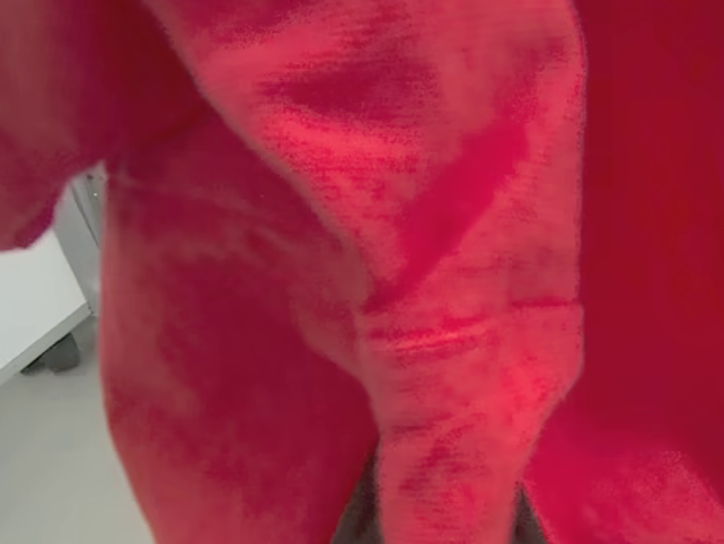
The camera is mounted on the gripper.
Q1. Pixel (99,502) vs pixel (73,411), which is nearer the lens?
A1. Pixel (99,502), I think.

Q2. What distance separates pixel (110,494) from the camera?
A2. The depth is 825 mm.

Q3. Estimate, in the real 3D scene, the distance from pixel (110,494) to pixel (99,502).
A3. ~14 mm

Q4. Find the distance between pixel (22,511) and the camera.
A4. 827 mm, roughly.

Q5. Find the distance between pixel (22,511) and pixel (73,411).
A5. It comes to 171 mm.

